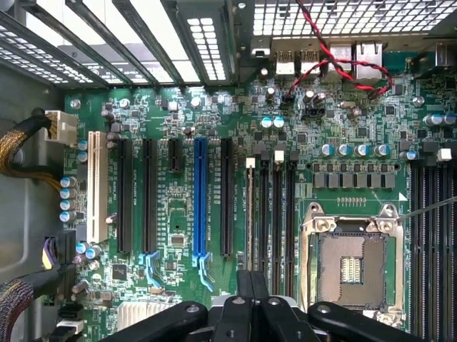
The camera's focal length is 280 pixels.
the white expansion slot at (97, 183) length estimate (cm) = 8
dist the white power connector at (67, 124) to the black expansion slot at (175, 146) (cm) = 8
